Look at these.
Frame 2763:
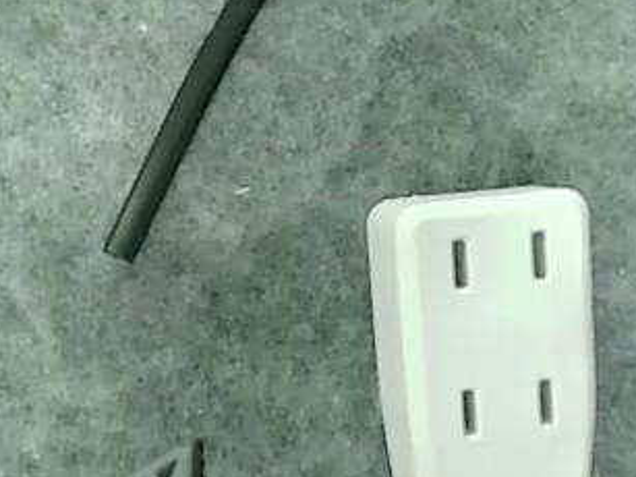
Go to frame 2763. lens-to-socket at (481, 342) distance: 5in
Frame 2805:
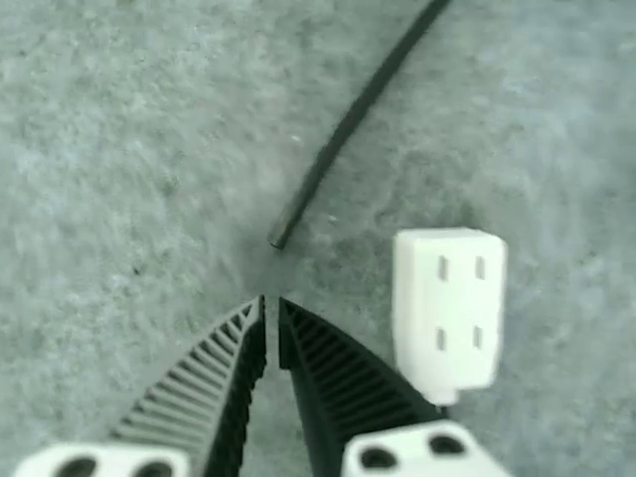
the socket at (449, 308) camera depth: 5in
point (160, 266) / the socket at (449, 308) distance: 4in
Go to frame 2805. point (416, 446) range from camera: 3in
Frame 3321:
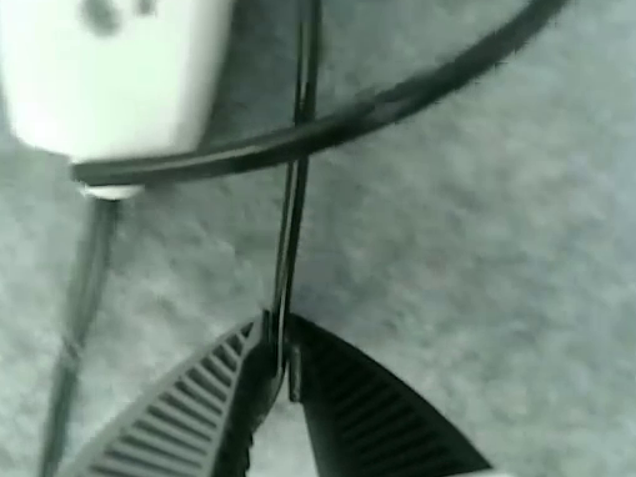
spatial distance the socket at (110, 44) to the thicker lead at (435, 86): 2in
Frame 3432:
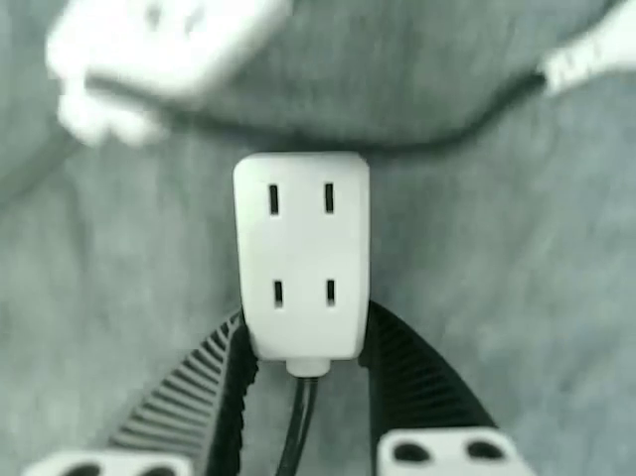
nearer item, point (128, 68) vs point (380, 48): point (128, 68)
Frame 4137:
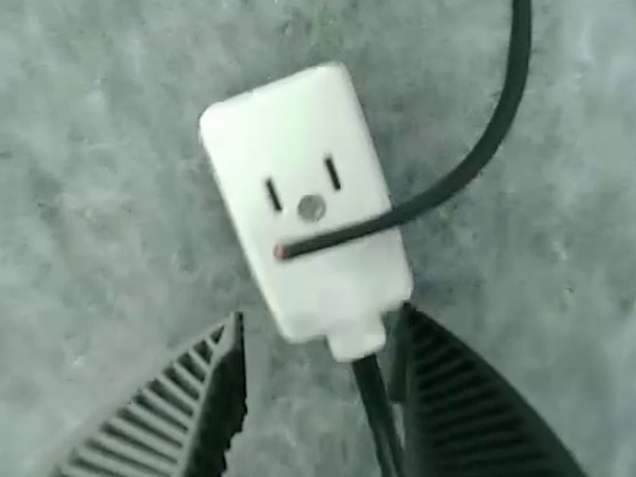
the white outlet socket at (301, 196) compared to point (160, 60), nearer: the white outlet socket at (301, 196)
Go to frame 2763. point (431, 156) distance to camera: 6in
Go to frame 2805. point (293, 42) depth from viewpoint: 6in
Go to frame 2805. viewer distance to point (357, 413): 3in
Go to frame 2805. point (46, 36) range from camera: 6in
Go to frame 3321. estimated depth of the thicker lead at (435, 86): 3in
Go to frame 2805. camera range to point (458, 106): 6in
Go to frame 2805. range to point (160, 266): 6in
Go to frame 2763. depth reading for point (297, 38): 6in
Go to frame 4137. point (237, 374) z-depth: 5in
